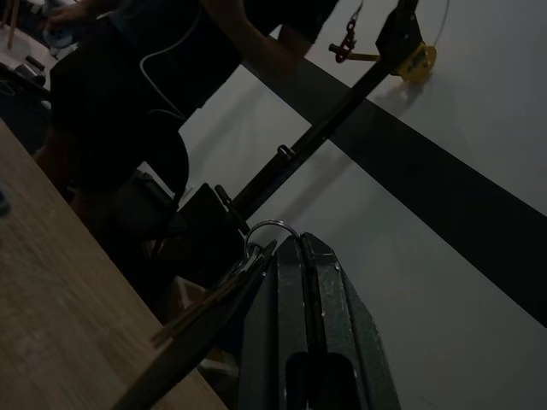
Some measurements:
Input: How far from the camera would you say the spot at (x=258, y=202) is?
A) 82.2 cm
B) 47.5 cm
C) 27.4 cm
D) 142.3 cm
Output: D)
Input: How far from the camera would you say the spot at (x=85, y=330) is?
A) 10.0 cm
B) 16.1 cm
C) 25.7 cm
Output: C)
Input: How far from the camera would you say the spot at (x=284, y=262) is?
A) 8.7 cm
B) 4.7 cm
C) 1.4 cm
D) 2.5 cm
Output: A)
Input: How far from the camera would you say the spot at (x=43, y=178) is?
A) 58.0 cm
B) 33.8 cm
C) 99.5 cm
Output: B)
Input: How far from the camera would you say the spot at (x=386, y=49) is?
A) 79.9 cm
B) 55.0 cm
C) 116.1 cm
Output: C)
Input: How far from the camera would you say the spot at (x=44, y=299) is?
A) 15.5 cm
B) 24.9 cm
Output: B)
